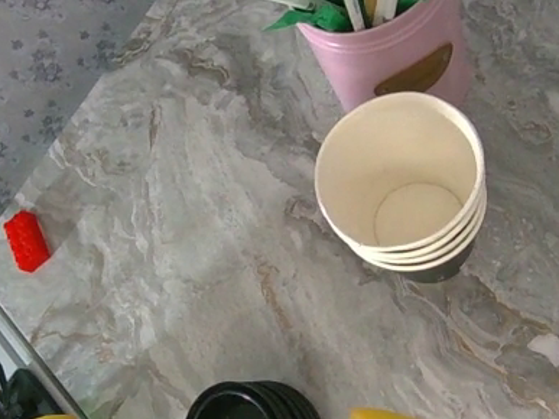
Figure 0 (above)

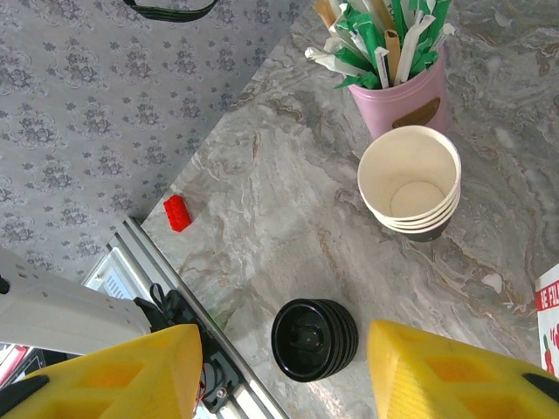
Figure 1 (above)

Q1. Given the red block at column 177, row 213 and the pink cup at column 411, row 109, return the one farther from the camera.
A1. the red block

